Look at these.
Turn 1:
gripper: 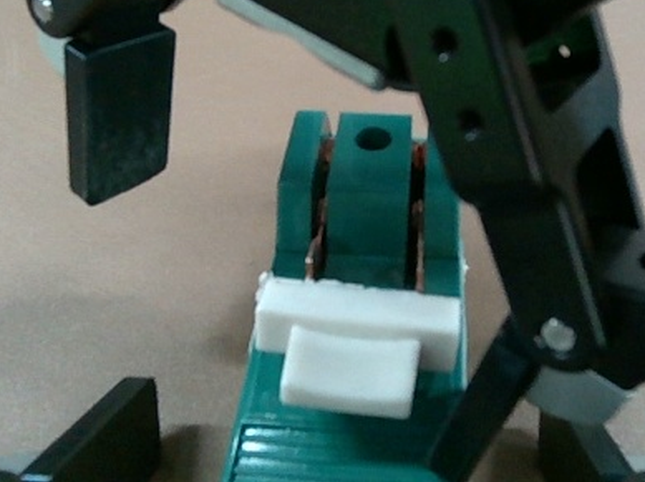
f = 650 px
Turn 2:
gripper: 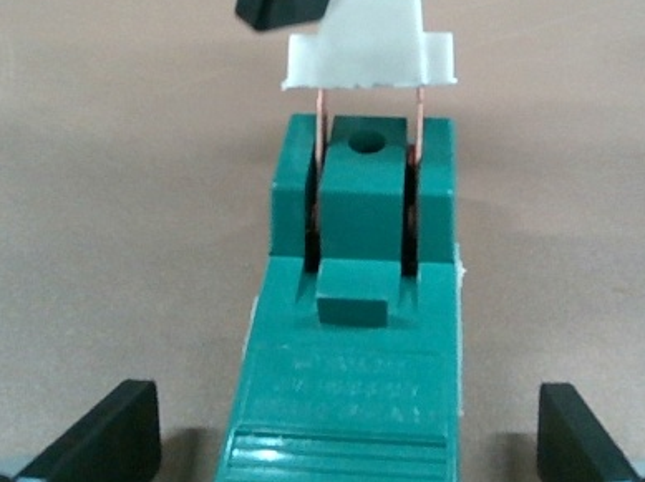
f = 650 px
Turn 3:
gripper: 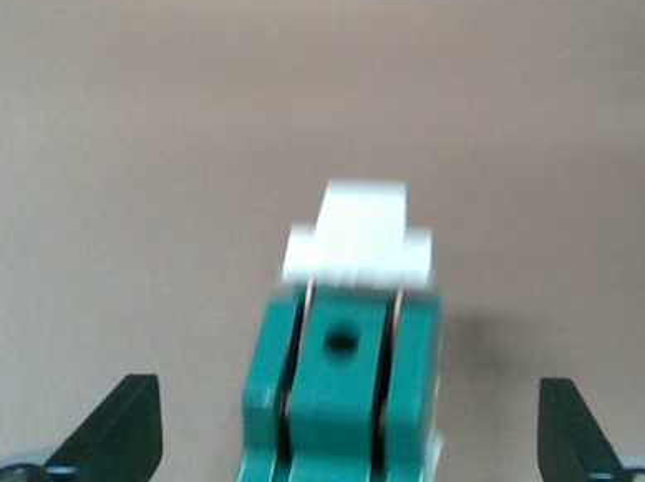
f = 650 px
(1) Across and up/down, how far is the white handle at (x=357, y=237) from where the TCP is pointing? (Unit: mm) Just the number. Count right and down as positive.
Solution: 2, -44
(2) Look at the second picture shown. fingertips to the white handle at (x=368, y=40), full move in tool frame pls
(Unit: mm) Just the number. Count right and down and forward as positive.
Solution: 5, -95, 9
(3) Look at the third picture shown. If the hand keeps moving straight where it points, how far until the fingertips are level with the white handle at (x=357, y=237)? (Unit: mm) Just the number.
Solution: 8
